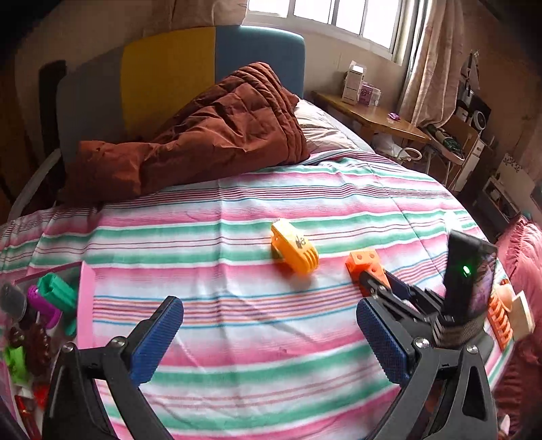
Operator: Figure out the length of the orange toy at pixel <296, 249>. Tell me briefly.
Robot: 7.3 cm, roughly.
Operator: More than 6 cm wide: is that true of the orange toy at pixel <296, 249>?
Robot: No.
Operator: From this vantage point, how far off is the orange toy at pixel <296, 249>? Tell me briefly.
Robot: About 22.5 cm.
